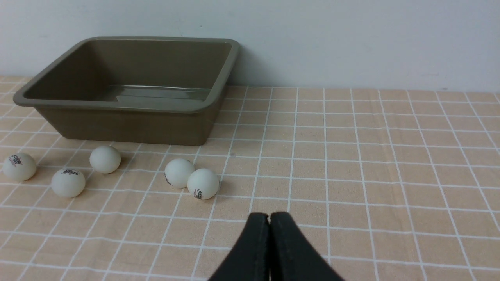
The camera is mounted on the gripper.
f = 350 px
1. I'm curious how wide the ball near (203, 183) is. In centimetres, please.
4.0 cm
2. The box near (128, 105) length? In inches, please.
11.8 in
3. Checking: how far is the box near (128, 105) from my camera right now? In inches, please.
19.2 in
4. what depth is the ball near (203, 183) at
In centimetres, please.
44.2 cm
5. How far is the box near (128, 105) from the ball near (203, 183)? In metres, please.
0.156 m
